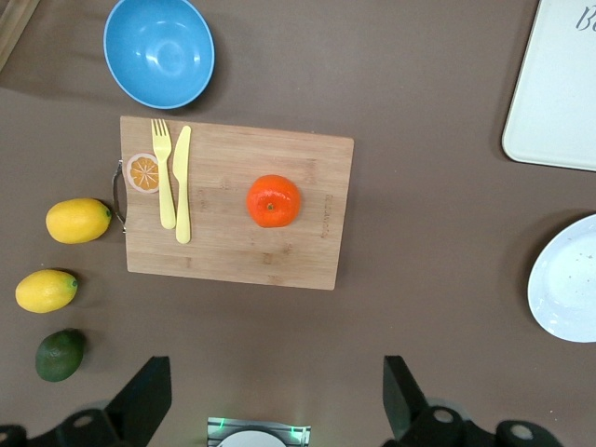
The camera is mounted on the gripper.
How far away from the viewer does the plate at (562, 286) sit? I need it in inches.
The camera is 23.1 in from the plate at (562, 286).
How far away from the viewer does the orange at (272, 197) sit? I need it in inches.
The camera is 18.9 in from the orange at (272, 197).
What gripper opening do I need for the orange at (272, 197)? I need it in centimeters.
It's about 7.4 cm across.
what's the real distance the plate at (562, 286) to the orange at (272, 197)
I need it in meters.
Just about 0.496 m.
